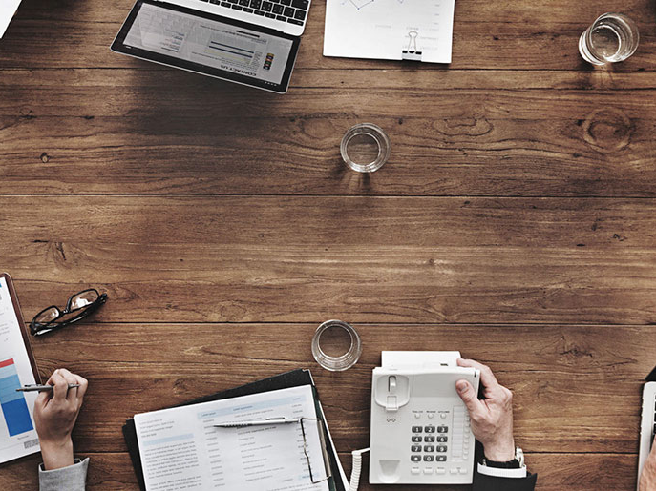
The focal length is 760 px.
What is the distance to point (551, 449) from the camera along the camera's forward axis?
5.91 ft

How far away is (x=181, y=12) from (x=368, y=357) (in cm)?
90

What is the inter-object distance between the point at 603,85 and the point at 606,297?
503 millimetres

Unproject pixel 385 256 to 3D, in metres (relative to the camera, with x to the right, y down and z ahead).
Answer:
(0.13, 0.03, 1.79)

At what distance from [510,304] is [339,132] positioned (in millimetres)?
573

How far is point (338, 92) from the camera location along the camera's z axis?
1791 mm

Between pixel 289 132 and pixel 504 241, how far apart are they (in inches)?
22.4

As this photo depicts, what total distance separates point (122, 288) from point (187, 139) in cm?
38

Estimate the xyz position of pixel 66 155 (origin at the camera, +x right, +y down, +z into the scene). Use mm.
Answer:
(-616, -211, 1784)

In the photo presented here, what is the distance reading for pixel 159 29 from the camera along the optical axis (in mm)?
1725

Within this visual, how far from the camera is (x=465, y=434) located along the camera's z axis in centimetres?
174

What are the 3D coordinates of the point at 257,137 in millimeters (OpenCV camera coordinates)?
(-167, -254, 1790)

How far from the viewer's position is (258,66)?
5.70 ft

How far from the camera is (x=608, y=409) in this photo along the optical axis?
181 cm

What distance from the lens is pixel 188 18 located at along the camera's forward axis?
5.60 ft

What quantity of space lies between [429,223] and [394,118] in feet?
0.85

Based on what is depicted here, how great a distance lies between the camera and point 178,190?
1.79 metres

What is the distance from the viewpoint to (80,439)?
1781 millimetres
